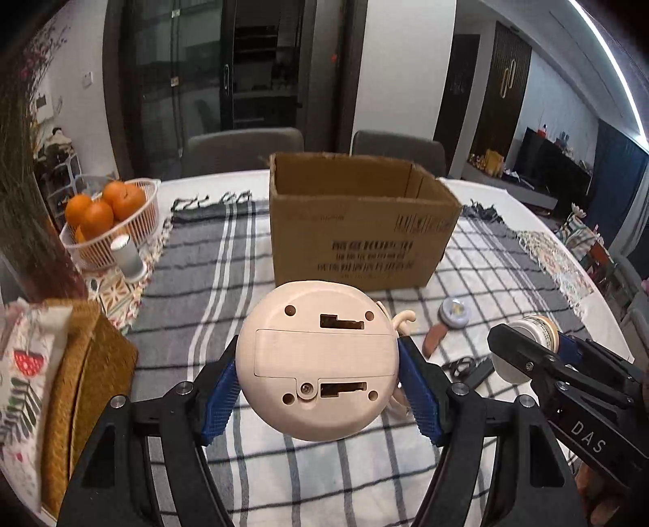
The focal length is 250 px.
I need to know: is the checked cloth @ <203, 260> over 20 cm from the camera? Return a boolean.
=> true
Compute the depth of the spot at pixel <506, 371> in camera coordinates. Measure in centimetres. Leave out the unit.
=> 11.0
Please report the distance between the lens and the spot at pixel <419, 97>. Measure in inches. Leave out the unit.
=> 47.3
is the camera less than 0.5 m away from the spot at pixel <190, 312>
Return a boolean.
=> true
